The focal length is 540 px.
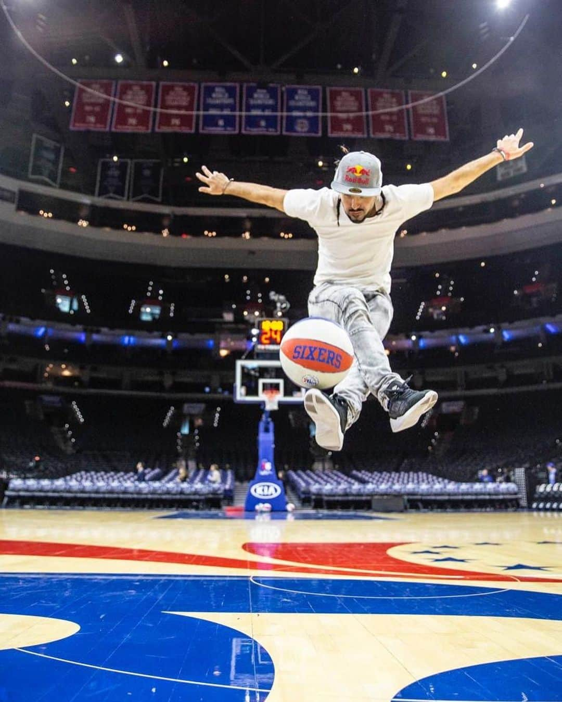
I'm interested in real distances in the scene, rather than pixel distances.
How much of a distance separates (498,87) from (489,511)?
1550cm

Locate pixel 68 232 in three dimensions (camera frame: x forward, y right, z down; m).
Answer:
(28.98, -11.34, -6.32)

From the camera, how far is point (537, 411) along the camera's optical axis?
29.9m

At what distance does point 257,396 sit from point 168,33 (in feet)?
41.3

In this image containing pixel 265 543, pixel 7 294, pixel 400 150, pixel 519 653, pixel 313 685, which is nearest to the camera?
pixel 313 685

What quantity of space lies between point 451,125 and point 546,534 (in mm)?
17677

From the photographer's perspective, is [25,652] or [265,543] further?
[265,543]

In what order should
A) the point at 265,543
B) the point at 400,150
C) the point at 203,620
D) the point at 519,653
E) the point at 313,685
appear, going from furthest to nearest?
the point at 400,150 > the point at 265,543 > the point at 203,620 > the point at 519,653 > the point at 313,685

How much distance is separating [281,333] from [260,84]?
906cm

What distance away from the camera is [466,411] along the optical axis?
1278 inches

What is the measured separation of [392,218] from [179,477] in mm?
19330

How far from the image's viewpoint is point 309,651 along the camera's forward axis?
11.4 feet

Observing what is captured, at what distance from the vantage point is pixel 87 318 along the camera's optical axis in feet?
103

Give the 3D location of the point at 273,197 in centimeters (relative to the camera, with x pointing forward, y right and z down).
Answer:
(347, -4, -98)

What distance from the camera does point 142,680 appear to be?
113 inches

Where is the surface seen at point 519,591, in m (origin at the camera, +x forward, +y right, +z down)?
(5.47, 2.40, 2.42)

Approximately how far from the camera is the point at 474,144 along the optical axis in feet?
80.2

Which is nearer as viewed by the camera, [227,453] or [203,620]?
[203,620]

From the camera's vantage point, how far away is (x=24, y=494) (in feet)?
61.7

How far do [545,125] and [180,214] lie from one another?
59.9 feet

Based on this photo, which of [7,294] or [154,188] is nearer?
[154,188]

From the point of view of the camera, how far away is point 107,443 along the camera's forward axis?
102 ft

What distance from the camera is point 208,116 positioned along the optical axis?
16.2 meters
